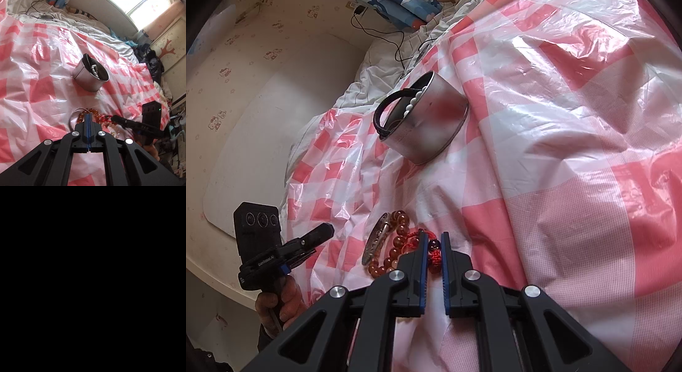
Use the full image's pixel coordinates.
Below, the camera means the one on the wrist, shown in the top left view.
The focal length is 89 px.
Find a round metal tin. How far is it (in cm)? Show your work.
Location: (86, 80)
Opposite edges: (77, 64), (102, 85)
Size in the image = sqrt((102 - 77)^2 + (85 - 64)^2) = 33 px
Real size ≈ 8.6 cm
Distance from the camera = focal length * real size / size in the image = 89 * 8.6 / 33 = 23.2 cm
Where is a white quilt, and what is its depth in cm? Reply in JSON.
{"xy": [86, 27], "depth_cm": 58.2}
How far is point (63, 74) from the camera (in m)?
0.21
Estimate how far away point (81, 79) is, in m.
0.23
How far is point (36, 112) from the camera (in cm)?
13.9
